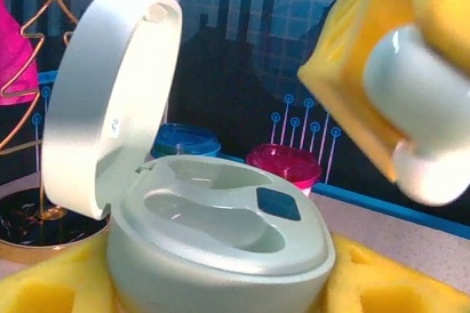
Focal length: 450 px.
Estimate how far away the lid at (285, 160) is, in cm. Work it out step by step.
True size ≈ 8.6 cm
Edges: (255, 147), (319, 176)
Apparent size = sqrt((319 - 255)^2 + (176 - 147)^2) = 70 px
Distance = focal length * true size / apparent size = 450 * 8.6 / 70 = 55.3 cm
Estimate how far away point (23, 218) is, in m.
0.523
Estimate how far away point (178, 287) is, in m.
0.062
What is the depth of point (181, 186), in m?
0.089
